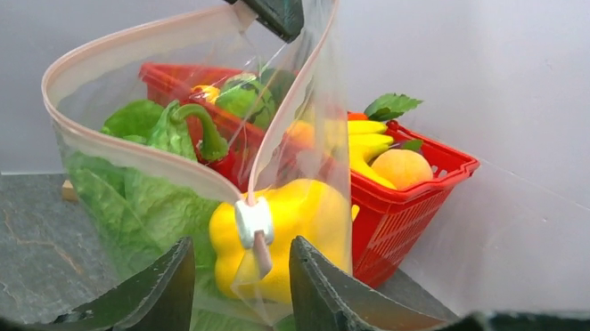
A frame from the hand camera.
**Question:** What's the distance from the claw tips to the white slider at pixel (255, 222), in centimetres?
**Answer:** 2.5 centimetres, roughly.

